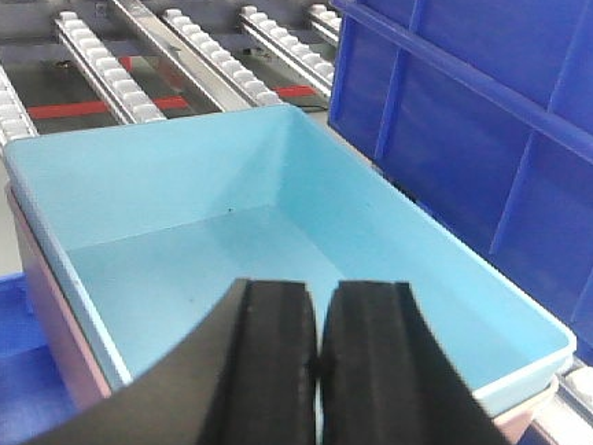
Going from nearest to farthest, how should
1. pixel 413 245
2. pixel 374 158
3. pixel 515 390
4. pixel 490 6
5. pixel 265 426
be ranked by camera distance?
1. pixel 265 426
2. pixel 515 390
3. pixel 413 245
4. pixel 490 6
5. pixel 374 158

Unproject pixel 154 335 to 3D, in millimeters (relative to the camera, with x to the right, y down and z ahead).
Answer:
(-101, 81, 495)

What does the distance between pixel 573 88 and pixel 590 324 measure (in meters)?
0.203

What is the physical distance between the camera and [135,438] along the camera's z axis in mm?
71

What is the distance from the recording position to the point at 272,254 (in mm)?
573

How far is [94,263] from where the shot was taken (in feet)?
1.757

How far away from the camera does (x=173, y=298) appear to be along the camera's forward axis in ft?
1.695

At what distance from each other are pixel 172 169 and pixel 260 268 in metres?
0.109

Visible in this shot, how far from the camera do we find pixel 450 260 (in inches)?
18.13

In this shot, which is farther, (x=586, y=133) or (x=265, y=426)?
(x=586, y=133)

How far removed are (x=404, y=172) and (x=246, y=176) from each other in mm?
232

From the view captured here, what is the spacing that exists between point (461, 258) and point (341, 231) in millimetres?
128

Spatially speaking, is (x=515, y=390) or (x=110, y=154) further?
(x=110, y=154)

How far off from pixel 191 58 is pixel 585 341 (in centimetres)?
59.2

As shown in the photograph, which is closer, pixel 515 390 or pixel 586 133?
pixel 515 390

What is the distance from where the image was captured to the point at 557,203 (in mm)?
587

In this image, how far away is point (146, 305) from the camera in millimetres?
505

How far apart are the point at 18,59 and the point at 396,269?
763 millimetres

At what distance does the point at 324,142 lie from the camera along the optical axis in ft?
1.831

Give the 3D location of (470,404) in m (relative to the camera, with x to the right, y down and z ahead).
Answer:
(0.022, 0.022, 0.086)

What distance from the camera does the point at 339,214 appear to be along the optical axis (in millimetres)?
556

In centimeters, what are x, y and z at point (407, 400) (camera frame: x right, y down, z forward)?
(1.4, 2.2, 8.5)

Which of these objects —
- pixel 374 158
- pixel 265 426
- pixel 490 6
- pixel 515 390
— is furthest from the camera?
pixel 374 158
